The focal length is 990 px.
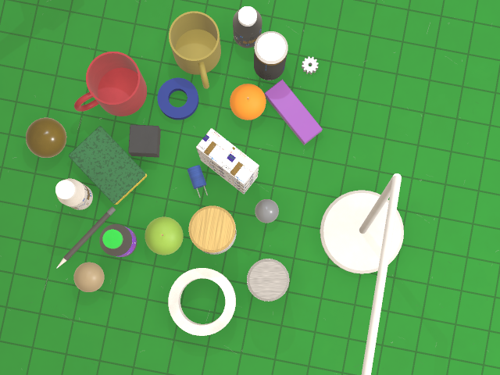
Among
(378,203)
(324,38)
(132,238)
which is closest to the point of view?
(378,203)

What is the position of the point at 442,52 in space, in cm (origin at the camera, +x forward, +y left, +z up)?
(168.5, -32.9, 23.0)

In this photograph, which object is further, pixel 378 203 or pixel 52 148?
pixel 52 148

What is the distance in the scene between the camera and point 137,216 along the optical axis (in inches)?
65.21

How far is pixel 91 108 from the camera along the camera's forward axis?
1.645 meters

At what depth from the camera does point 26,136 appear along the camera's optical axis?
162.1 centimetres

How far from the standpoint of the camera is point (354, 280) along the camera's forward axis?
1.648 m

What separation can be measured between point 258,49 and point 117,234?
36.4 cm

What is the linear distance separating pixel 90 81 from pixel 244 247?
37.3cm

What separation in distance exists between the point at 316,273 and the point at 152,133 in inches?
14.12

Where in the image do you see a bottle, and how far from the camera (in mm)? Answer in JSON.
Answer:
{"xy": [118, 241], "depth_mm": 1532}

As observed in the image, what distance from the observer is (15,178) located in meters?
1.661

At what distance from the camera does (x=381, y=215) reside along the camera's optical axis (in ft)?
5.382

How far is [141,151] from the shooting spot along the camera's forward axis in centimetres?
161.9

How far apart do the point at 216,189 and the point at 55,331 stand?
1.171ft

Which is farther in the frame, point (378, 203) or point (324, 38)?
point (324, 38)

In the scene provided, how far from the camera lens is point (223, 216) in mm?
1547

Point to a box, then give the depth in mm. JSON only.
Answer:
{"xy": [227, 161], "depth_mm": 1492}

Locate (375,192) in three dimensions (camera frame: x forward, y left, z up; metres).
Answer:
(1.649, -0.210, -0.009)
